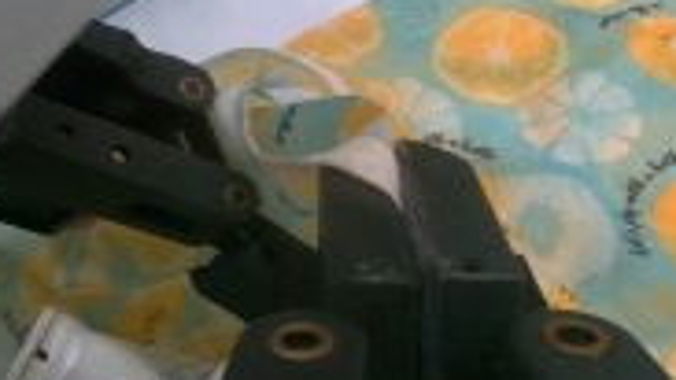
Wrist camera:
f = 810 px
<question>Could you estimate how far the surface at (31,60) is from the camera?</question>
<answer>Around 7.2cm</answer>
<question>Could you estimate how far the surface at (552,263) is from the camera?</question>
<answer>Around 25.4cm</answer>
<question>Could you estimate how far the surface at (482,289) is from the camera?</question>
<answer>Around 10.1cm</answer>
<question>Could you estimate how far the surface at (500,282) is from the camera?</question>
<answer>Around 10.1cm</answer>
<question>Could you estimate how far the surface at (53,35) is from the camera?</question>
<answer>Around 8.1cm</answer>
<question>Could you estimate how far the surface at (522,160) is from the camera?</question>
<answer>Around 28.1cm</answer>
